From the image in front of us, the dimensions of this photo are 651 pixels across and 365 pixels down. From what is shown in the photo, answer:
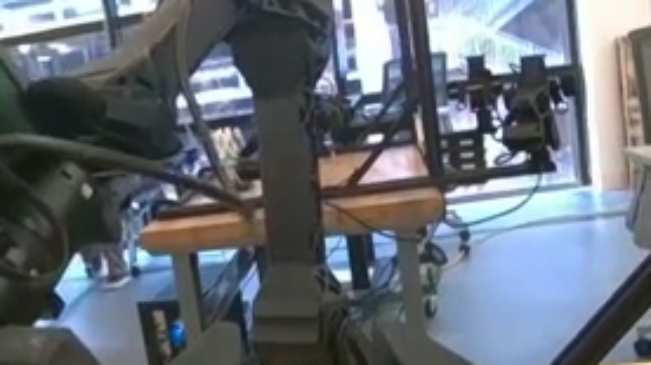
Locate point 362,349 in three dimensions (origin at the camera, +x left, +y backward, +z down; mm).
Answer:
(-28, -635, 139)

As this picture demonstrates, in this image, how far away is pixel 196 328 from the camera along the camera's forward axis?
1973 mm

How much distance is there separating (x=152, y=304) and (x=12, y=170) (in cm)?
229.5

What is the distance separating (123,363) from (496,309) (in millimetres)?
1601

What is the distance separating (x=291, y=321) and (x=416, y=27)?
193.2 centimetres

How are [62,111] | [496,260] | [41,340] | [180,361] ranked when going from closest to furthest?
[180,361] < [41,340] < [62,111] < [496,260]

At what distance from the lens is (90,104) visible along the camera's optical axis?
0.375 metres

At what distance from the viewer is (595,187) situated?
438.9 centimetres

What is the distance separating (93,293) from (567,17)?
302.2 cm

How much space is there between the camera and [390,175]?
2133 mm

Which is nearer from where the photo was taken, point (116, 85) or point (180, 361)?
point (180, 361)

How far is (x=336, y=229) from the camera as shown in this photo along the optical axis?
1.886 metres

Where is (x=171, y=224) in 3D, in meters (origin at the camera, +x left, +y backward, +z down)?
(0.409, -1.976, 0.112)

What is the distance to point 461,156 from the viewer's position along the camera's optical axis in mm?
2376

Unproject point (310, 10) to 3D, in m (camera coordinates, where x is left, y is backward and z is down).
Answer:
(0.014, -0.608, -0.135)

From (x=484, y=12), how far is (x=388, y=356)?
14.642ft

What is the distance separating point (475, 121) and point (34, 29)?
308.7 cm

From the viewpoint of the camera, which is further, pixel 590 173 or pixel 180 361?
pixel 590 173

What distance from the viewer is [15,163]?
346mm

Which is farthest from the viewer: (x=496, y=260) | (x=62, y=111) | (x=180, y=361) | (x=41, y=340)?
(x=496, y=260)

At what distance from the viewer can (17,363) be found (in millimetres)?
264

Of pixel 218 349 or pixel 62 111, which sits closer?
pixel 218 349

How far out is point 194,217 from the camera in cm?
202.3
